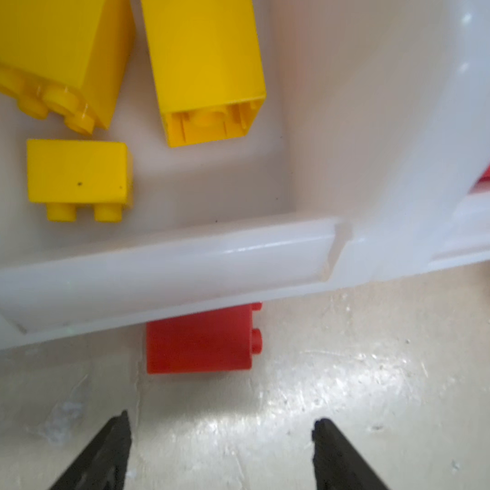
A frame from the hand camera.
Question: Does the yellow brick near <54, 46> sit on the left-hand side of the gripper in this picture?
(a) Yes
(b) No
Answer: (a) Yes

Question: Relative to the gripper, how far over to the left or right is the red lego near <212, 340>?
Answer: left by 0.2 inches

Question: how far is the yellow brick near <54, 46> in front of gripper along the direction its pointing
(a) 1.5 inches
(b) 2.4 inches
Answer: (a) 1.5 inches

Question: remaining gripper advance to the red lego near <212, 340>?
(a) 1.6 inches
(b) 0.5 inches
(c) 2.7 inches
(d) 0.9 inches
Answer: (d) 0.9 inches

